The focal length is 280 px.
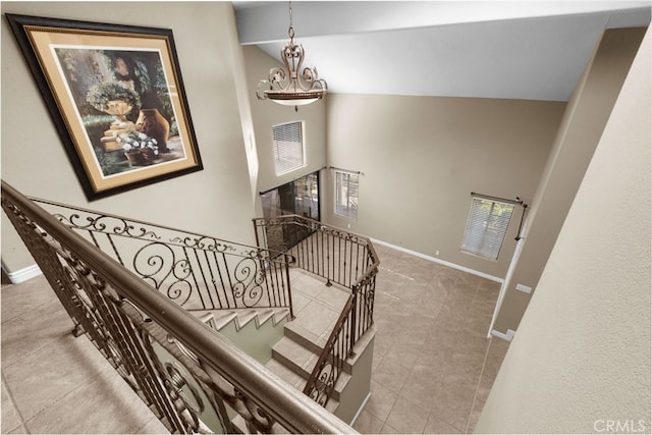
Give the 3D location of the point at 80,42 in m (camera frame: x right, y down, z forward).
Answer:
(-2.10, -1.50, 2.37)

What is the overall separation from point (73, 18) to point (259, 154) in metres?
3.90

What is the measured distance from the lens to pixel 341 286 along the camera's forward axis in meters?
4.35

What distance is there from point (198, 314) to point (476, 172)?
579 centimetres

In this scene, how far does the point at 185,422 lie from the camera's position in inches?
40.9

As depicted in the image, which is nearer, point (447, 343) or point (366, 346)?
point (366, 346)

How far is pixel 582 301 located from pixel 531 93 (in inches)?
210

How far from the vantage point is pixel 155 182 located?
3.12 metres

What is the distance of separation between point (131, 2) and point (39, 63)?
103 centimetres

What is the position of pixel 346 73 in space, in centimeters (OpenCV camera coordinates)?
(44, -303, 583)

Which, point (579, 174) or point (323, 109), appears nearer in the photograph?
point (579, 174)

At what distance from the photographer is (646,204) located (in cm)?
68

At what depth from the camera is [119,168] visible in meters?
2.82

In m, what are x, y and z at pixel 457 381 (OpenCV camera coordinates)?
(1.99, 2.47, 4.17)

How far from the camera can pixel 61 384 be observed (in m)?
1.41

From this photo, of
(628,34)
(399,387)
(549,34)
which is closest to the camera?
(628,34)

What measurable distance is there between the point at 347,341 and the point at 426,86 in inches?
197

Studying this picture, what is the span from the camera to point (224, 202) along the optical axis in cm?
399

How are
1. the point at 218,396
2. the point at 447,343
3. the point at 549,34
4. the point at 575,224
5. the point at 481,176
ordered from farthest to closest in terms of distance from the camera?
the point at 481,176, the point at 447,343, the point at 549,34, the point at 575,224, the point at 218,396

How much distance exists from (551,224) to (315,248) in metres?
5.54

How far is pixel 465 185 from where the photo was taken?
610 cm

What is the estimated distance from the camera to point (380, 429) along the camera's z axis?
3516 millimetres
